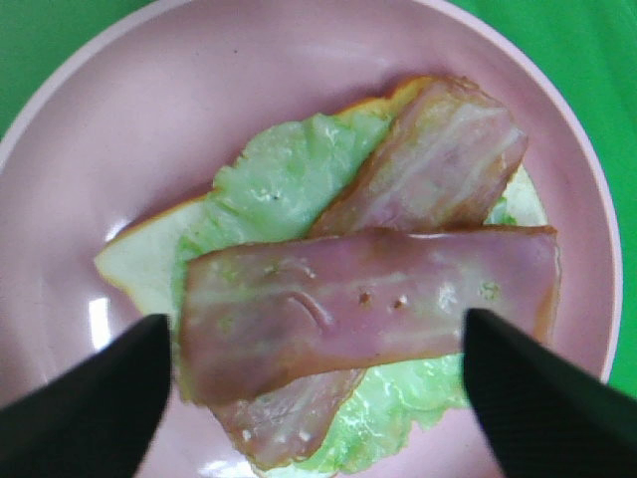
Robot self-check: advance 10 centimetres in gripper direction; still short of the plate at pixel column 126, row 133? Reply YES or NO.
NO
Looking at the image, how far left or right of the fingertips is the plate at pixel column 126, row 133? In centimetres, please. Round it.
left 6 centimetres
